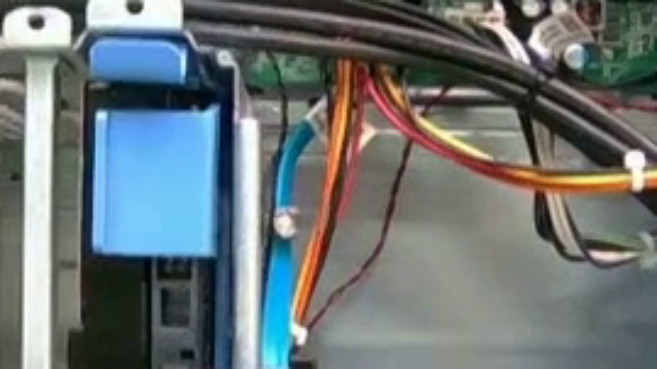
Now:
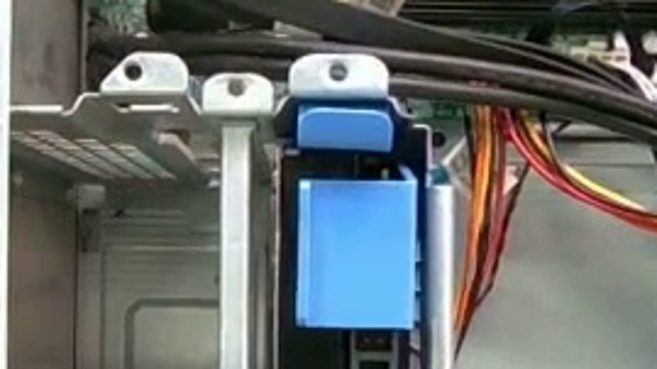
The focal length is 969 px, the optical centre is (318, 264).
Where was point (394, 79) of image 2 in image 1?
[246, 32]
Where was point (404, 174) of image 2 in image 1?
[209, 108]
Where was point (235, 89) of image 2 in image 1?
[35, 23]
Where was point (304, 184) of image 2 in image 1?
[100, 114]
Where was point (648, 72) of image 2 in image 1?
[524, 33]
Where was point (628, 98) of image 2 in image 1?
[485, 53]
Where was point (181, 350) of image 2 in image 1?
hidden
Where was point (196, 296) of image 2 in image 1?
hidden
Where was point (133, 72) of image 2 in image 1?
out of view
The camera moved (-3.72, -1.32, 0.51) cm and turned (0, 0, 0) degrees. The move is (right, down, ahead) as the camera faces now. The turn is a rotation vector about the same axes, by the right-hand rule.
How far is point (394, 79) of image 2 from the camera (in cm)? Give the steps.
Match in image 1: (246, 32)
Lens distortion: small
Corrected for the turn = (246, 32) rotated by (0, 0, 0) degrees = (246, 32)
Shift in x = 246 - 394 = -148 px
Pixels from centre = 246 - 318 = -72 px
Depth = (focal length × move right - pixels from centre × move ahead) / shift = (969 × (-3.72) - (-72) × 0.51) / (-148) = (-3604.68 - (-36.72)) / (-148) = -3567.96 / (-148) = 24.1 cm
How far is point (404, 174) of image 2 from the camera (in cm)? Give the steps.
Match in image 1: (209, 108)
Lens distortion: small
Corrected for the turn = (209, 108) rotated by (0, 0, 0) degrees = (209, 108)
Shift in x = 209 - 404 = -195 px
Pixels from centre = 209 - 318 = -109 px
Depth = (focal length × move right - pixels from centre × move ahead) / shift = (969 × (-3.72) - (-109) × 0.51) / (-195) = (-3604.68 - (-55.59)) / (-195) = -3549.09 / (-195) = 18.2 cm
